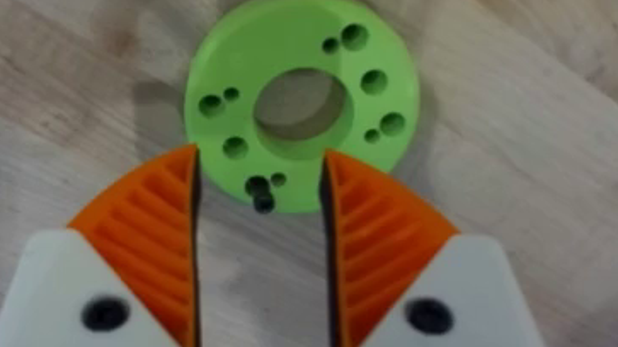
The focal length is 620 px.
Input: Taking depth into account, what's the distance between the surface at (148,4) and the surface at (617,295), in millimetres?
Output: ~266 mm
Input: What's the distance to the surface at (460,189) from the camera position, in millimetres?
Output: Around 286 mm.
Input: Work out which of the surface at (148,4) and the surface at (57,269) is closer to the camera.
Output: The surface at (57,269) is the nearer one.
Input: Check if the surface at (167,45) is closer to camera than the surface at (45,271).
Output: No.
Input: Of the surface at (617,295) and the surface at (252,108), which lies nearer to the camera?
Output: The surface at (252,108), by the look of it.
